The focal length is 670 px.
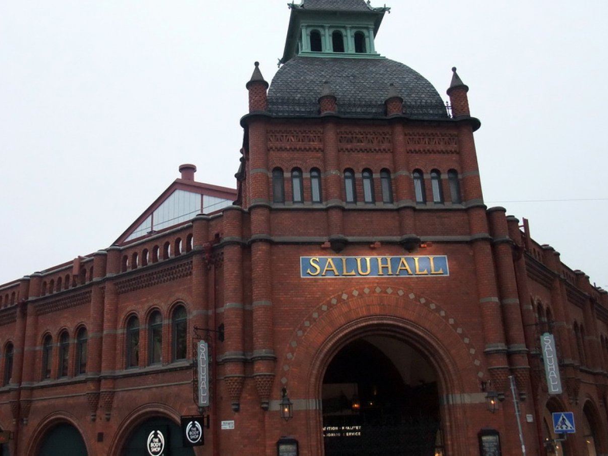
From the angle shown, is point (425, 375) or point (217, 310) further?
point (425, 375)

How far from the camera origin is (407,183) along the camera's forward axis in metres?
24.6

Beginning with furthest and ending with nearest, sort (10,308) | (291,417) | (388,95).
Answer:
(10,308) > (388,95) > (291,417)

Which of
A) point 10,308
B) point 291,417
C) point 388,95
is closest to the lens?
point 291,417

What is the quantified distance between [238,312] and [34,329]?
13208 mm

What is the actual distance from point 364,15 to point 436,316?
615 inches

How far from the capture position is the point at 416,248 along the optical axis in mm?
23982

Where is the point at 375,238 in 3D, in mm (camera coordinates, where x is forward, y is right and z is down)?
(23792, 2536, 367)

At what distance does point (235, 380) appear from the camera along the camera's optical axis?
21658 millimetres

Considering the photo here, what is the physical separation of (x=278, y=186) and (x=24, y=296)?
588 inches

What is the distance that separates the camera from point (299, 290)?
2284 centimetres

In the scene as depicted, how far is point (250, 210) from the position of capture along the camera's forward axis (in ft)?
77.4

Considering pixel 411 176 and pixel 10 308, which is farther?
pixel 10 308

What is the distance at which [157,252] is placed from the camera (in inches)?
1031

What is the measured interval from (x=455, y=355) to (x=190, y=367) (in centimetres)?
916

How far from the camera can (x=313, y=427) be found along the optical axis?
21.5 metres

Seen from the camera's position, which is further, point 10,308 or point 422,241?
point 10,308

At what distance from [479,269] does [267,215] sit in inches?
305

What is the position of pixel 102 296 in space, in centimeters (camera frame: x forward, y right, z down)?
(2731, -837, 285)

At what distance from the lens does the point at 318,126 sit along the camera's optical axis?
25002 millimetres

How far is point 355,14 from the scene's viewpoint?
103 ft

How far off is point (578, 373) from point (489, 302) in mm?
9885

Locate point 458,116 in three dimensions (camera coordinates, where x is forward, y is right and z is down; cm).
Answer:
(2593, 594, -428)
